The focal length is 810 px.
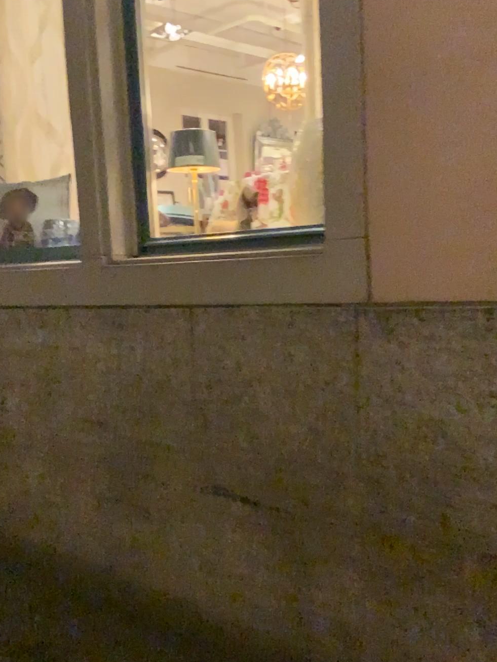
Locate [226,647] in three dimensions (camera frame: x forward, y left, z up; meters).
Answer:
(2.51, 0.07, -1.00)

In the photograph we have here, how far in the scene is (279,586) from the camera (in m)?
2.38

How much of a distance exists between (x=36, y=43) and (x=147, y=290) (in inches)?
63.0

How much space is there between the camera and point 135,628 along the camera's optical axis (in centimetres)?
268

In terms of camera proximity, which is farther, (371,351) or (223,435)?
(223,435)

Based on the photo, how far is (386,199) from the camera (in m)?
2.07

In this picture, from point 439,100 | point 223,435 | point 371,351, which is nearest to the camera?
point 439,100

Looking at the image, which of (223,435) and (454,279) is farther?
(223,435)

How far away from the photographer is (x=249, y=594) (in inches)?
96.9

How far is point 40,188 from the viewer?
3.57m

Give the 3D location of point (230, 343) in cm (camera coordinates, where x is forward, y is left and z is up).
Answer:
(245, 5, -4)

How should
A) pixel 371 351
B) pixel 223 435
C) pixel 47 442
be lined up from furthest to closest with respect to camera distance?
pixel 47 442
pixel 223 435
pixel 371 351

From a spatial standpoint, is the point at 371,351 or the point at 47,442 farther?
the point at 47,442

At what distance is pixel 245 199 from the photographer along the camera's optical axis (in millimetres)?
2668

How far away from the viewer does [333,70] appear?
213cm

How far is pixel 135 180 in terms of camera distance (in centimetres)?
286

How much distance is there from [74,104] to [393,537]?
1.84 metres

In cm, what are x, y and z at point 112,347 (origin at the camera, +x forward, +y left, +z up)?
(280, 47, -6)

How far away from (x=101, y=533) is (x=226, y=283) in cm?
109

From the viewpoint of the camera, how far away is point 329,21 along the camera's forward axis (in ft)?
6.97

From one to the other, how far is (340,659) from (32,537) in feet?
4.81

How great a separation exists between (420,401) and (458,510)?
288 mm

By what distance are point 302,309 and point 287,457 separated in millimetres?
431
